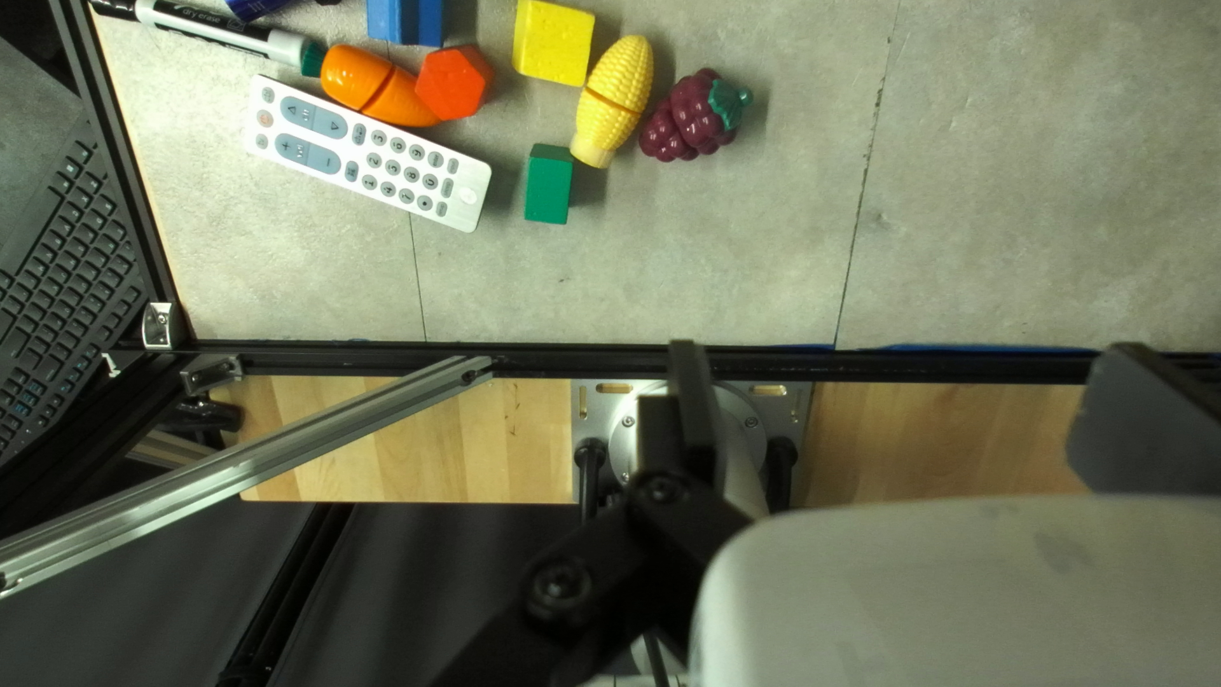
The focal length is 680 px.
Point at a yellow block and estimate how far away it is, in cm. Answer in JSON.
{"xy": [554, 42], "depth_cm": 38.5}
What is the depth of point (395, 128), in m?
0.412
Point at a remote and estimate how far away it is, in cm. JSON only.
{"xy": [368, 154], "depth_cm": 42.0}
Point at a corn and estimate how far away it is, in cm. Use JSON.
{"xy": [617, 97], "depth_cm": 39.1}
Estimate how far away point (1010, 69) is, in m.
0.418
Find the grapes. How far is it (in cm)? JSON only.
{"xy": [694, 116], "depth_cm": 38.9}
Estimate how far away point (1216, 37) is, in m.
0.410
